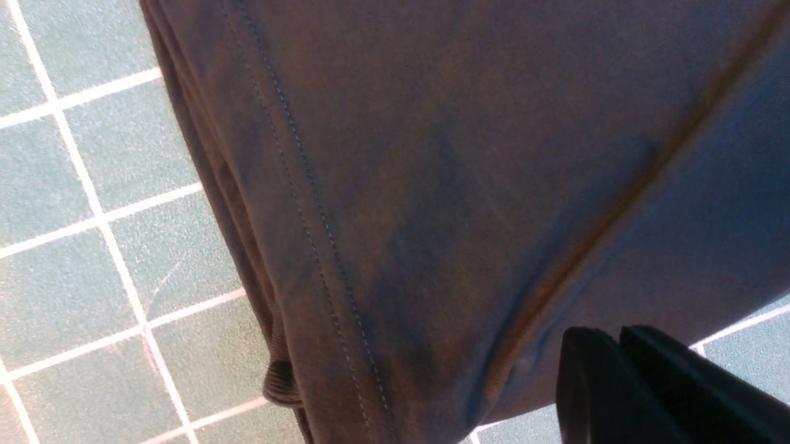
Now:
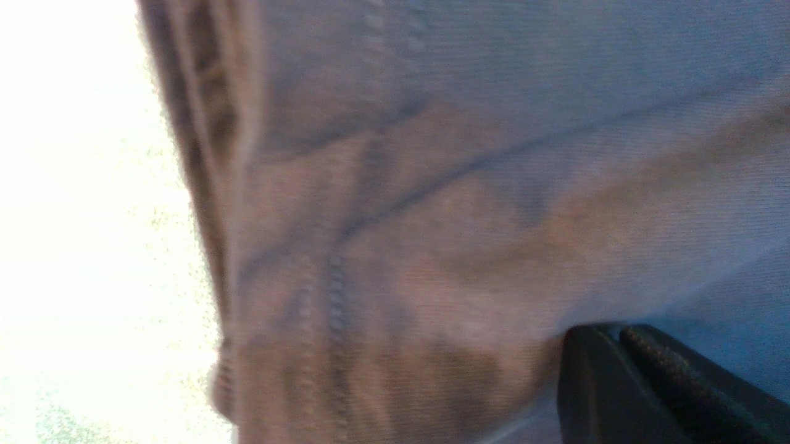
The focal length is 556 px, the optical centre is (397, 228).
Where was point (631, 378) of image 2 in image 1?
on the gripper
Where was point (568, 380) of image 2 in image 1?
on the gripper
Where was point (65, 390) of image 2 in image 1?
out of view
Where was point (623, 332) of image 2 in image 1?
on the gripper
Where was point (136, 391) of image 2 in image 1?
out of view
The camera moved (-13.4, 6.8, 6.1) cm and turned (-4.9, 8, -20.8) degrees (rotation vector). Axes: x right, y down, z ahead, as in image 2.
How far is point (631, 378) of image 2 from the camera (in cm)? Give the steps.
Match in image 1: it moves with the camera, so can't triangulate
Depth by eye ≈ 9.3 cm
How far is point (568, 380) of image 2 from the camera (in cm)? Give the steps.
Match in image 1: it moves with the camera, so can't triangulate
Depth by eye ≈ 11.1 cm
